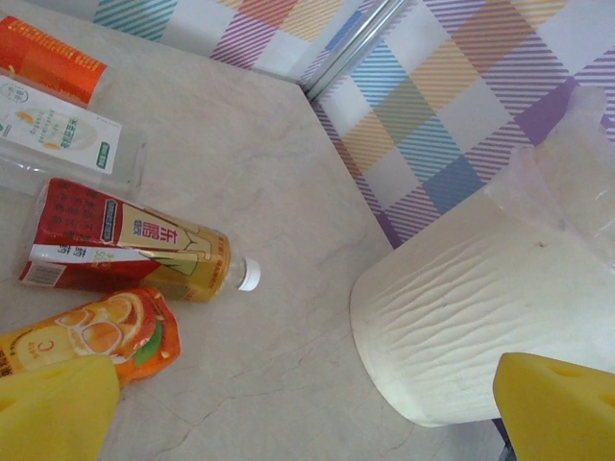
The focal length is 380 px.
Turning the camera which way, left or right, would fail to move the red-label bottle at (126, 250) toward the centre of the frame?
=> Right.
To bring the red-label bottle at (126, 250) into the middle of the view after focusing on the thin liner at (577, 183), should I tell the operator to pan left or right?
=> Left.
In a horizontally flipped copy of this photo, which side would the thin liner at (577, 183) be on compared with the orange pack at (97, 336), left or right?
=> Left.
